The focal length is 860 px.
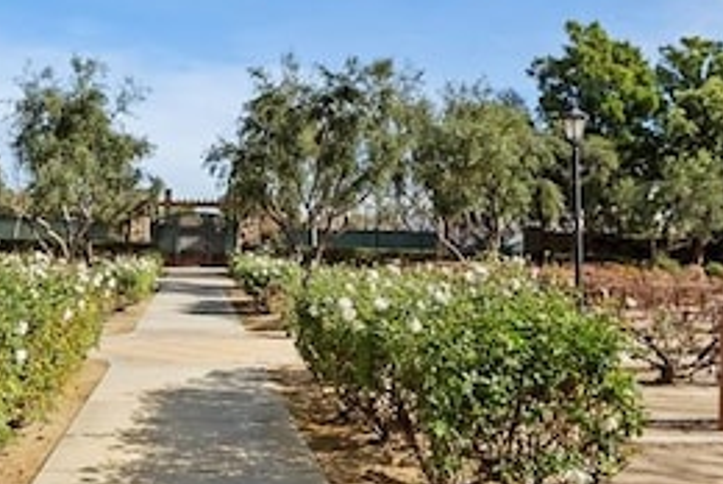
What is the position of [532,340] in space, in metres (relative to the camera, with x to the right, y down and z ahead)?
(0.74, 0.43, 3.95)

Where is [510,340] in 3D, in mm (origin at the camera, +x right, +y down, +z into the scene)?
(636, 429, 3899)

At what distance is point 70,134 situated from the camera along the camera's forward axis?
787 inches

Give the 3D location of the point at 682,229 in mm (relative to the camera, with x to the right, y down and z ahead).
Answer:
(10766, -487, 30648)

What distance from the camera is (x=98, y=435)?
6.23m

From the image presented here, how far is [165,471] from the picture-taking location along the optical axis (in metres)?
5.37

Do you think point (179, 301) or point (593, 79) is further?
point (593, 79)

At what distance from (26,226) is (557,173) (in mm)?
19140

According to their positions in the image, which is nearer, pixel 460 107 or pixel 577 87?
pixel 460 107

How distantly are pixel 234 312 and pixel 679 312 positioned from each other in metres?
8.35

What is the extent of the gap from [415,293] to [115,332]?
25.0ft

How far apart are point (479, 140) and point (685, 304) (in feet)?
31.4

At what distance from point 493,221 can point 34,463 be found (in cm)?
1985

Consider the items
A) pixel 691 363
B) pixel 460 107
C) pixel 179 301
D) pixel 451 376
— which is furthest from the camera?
pixel 460 107

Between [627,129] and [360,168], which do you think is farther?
[627,129]

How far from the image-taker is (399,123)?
19.7m

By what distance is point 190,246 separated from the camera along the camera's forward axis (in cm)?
3653

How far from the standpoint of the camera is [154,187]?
75.4ft

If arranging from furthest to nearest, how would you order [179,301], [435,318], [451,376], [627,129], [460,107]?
[627,129] > [460,107] > [179,301] > [435,318] > [451,376]

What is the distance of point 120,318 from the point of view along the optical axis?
14.5 metres

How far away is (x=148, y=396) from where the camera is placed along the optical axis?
25.4 ft

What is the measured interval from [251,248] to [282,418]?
24146mm

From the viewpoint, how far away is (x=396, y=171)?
20.3 meters
